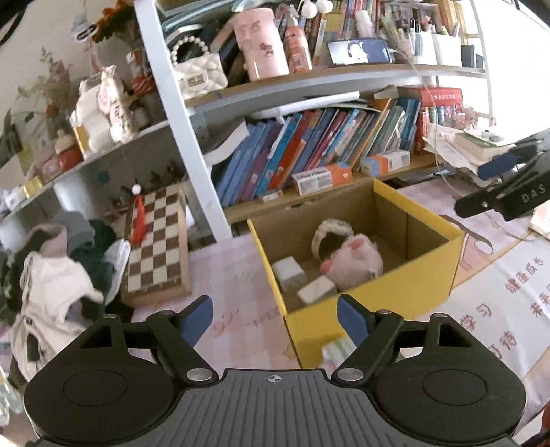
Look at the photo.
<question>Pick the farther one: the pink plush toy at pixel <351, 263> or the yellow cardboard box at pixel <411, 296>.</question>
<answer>the pink plush toy</answer>
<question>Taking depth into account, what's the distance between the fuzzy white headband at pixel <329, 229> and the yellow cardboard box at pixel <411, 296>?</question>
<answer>around 17.8 centimetres</answer>
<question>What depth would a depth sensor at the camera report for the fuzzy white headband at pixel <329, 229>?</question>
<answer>around 41.0 centimetres</answer>
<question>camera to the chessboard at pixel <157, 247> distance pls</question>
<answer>around 48.6 centimetres</answer>
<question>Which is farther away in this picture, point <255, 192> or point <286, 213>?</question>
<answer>point <255, 192></answer>
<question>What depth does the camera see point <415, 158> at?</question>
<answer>around 66.7 centimetres</answer>
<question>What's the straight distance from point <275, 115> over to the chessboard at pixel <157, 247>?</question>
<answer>around 35.7 centimetres</answer>
